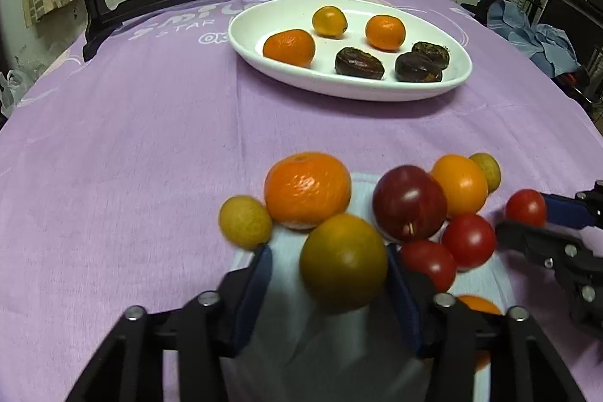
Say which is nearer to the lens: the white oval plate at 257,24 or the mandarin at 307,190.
The mandarin.
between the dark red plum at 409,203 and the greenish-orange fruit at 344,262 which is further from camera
The dark red plum.
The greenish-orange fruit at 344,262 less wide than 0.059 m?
Yep.
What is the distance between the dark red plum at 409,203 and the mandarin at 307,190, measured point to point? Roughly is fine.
2 in.
